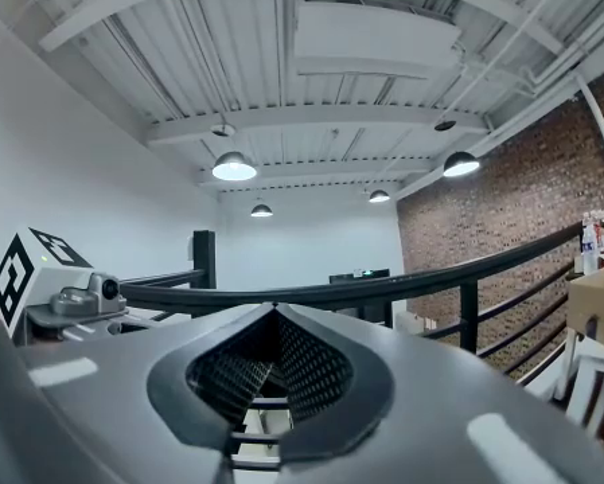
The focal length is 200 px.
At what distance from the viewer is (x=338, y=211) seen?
5884mm

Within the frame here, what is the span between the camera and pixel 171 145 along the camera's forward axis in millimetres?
2819

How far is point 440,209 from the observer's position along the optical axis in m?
4.367

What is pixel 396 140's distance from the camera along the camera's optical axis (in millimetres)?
3513

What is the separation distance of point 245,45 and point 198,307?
2184mm

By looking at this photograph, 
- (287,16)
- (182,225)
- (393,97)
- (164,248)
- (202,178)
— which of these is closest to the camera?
(287,16)

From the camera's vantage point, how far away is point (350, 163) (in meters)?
4.280

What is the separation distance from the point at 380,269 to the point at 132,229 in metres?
6.050

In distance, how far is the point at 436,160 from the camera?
4245 mm

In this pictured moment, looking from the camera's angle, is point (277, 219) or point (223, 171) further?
point (277, 219)

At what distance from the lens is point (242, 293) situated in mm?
641

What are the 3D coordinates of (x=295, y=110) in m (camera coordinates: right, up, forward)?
(-0.059, 1.714, 2.314)

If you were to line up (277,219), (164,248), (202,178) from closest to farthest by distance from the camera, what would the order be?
(164,248)
(202,178)
(277,219)

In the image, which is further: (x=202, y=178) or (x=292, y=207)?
(x=292, y=207)

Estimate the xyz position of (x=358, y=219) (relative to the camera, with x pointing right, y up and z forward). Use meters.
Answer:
(1.675, 0.625, 5.932)

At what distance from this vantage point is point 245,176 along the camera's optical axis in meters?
2.270

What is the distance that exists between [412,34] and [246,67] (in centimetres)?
164.8

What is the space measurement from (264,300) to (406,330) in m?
6.386

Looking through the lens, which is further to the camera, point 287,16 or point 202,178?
point 202,178

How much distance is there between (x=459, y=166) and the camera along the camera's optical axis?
2.189 metres

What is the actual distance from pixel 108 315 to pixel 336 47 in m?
2.010

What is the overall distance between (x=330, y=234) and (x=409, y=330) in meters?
3.603

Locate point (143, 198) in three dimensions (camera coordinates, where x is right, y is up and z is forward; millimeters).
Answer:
(-2216, 535, 2299)
